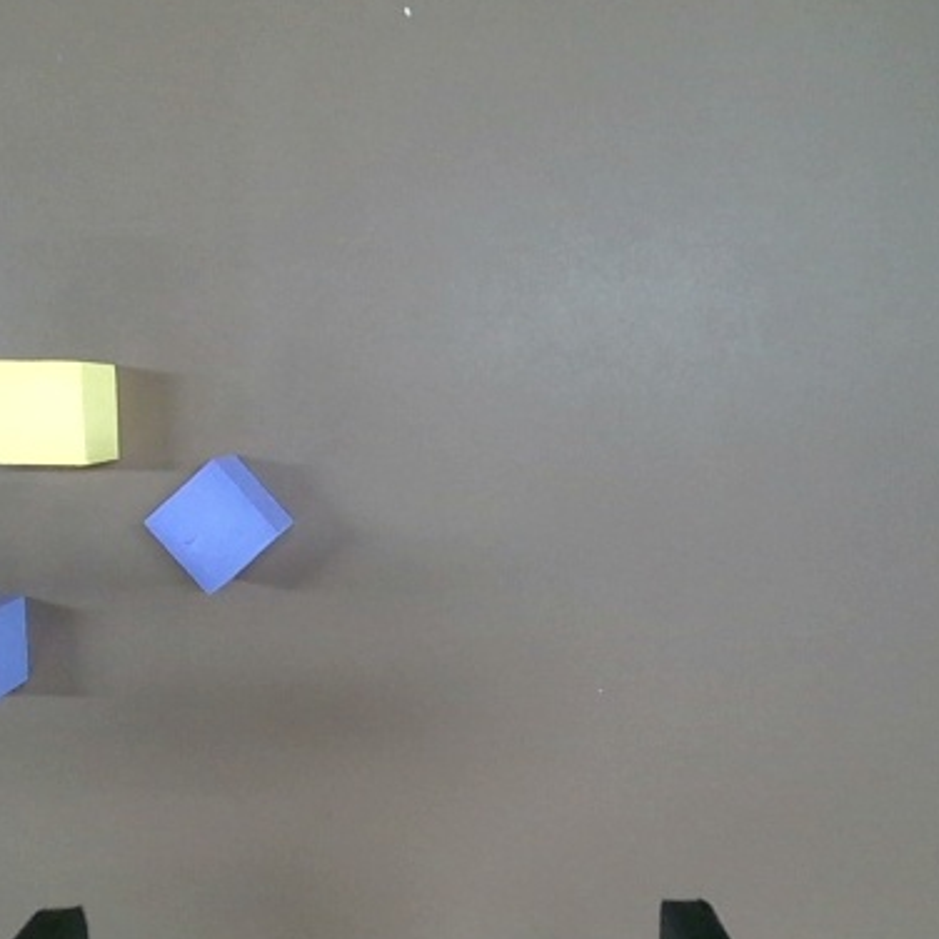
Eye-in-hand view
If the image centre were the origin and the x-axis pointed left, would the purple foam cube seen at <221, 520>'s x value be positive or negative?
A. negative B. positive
B
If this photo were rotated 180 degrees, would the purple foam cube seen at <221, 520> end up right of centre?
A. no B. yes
B
